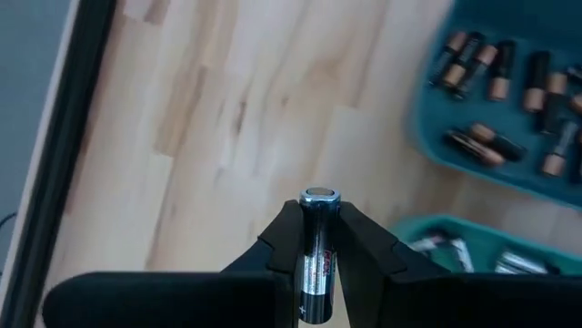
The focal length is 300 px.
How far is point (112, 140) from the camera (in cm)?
28.3
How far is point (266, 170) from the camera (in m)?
0.274
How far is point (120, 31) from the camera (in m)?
0.276
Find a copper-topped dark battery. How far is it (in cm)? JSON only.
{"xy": [538, 64], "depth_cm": 24.4}
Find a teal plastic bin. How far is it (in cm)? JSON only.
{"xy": [538, 23], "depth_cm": 22.9}
